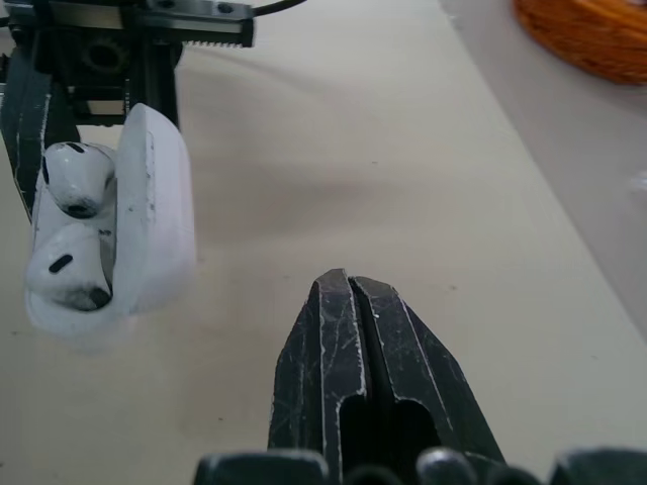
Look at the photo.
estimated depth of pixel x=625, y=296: 9.2 inches
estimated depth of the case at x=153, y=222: 3.2 inches
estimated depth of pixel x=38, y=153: 4.0 inches
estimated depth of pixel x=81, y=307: 3.3 inches
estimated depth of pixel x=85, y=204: 3.6 inches
